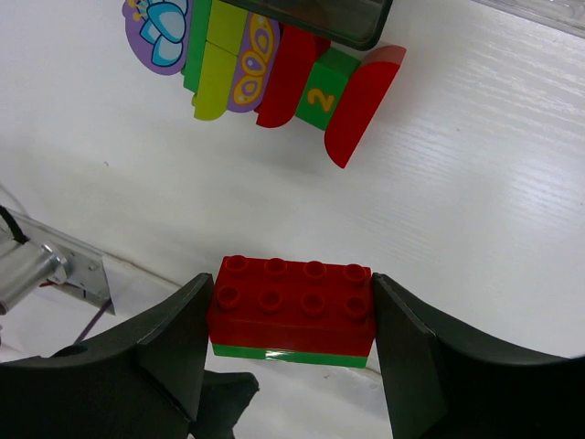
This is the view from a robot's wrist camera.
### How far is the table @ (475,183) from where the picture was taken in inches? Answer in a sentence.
The depth is 8.6 inches.

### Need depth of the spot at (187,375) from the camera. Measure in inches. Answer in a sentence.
It's roughly 4.1 inches from the lens.

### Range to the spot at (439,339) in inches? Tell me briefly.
Around 3.0 inches.

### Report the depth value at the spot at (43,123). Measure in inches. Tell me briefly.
About 12.2 inches from the camera.

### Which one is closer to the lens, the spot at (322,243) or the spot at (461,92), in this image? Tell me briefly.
The spot at (461,92).

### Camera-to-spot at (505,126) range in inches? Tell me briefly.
Roughly 7.6 inches.

